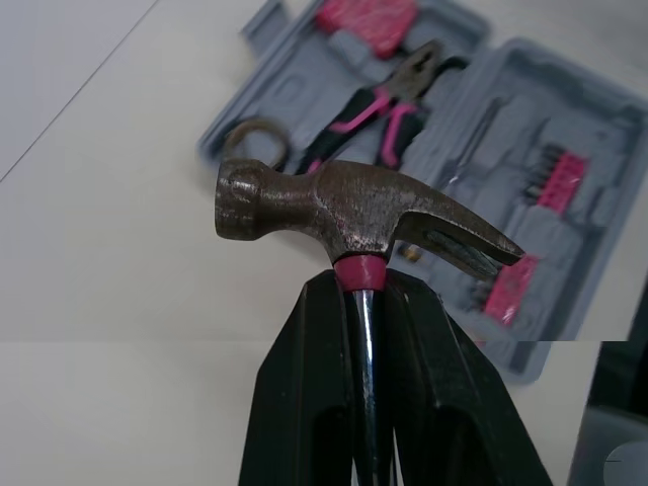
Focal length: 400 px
- depth to the surface at <428, 235> (millimeters): 103
- est. distance the surface at <428, 235> to the surface at <73, 315> (millimeters): 232
- the surface at <495, 394> range from camera (millimeters): 62
- camera depth of the surface at <483, 394> (millimeters): 61
- the surface at <2, 438> depth (from camera) (millimeters): 224
- the surface at <238, 224> depth estimate (millimeters): 97
- depth to the surface at <73, 315> (millimeters): 240
- the surface at <600, 204> camera distance (millimeters): 254
